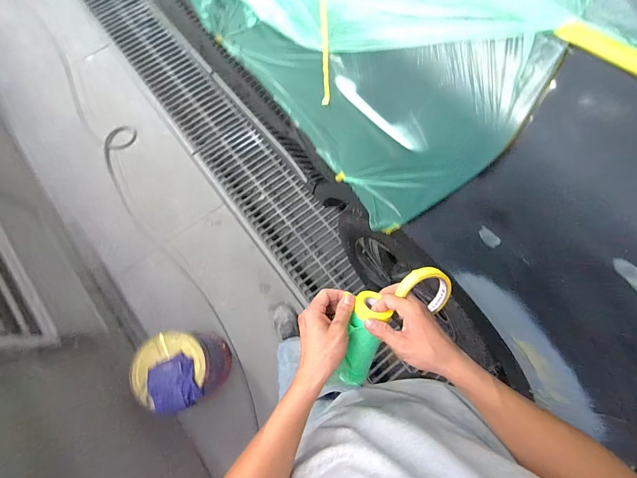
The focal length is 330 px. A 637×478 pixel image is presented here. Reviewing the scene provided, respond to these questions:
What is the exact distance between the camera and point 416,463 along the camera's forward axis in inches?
13.32

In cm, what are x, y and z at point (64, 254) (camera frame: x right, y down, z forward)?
(-101.8, 6.1, 131.4)

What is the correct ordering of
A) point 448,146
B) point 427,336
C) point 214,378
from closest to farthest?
point 427,336 < point 448,146 < point 214,378

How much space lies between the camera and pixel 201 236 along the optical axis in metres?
1.60

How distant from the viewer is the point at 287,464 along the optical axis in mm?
418

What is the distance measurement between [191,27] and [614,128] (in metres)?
1.47

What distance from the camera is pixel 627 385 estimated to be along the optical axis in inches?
22.56

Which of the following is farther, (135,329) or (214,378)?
(135,329)

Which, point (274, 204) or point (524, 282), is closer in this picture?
point (524, 282)

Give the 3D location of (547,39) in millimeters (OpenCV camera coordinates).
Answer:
(301, -261, 430)

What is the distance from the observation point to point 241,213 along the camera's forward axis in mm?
1654

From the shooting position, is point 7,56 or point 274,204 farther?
point 7,56

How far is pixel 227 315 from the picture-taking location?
4.954 ft

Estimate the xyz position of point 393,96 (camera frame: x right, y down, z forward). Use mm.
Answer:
(133, -253, 583)

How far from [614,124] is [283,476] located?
61.5 cm

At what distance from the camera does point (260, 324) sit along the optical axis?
4.987 feet

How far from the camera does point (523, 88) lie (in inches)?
17.81

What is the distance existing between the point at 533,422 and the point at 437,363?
0.385 ft

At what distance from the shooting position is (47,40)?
191.9 cm

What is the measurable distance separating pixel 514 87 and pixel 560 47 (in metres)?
0.06

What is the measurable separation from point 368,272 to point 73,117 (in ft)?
5.82

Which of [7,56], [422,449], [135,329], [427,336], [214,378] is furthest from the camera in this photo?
[7,56]

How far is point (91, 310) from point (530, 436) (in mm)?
1286
